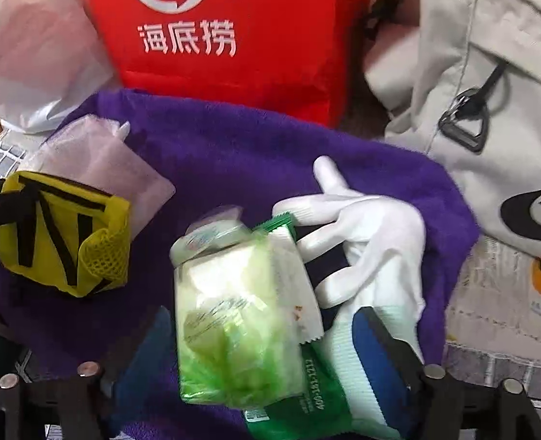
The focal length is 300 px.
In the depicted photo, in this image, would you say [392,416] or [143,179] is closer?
[392,416]

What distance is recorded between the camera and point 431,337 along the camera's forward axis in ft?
0.407

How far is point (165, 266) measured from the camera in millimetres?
181

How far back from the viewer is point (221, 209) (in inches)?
7.96

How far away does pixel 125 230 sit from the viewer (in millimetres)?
154

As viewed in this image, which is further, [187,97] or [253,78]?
[187,97]

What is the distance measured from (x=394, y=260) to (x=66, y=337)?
7.55 inches

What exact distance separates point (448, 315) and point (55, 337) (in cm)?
25.0

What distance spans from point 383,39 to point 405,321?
0.629 ft

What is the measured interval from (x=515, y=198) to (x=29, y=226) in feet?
1.051

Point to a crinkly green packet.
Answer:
(236, 329)

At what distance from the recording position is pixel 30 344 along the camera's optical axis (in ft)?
0.409

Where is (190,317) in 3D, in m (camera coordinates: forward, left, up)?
(0.127, 0.036, -0.044)

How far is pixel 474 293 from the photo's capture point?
16.5 centimetres

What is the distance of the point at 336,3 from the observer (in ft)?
0.446

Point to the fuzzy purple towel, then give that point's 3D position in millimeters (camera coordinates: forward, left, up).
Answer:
[236, 154], at (226, 26, 50)

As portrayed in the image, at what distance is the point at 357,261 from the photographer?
0.141 m

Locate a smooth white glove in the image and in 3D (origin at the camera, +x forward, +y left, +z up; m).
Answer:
[372, 232], at (0.136, -0.048, -0.006)

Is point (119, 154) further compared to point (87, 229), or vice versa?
point (119, 154)

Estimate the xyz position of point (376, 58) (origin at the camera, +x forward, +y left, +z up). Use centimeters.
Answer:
(18.1, -7.6, 11.5)
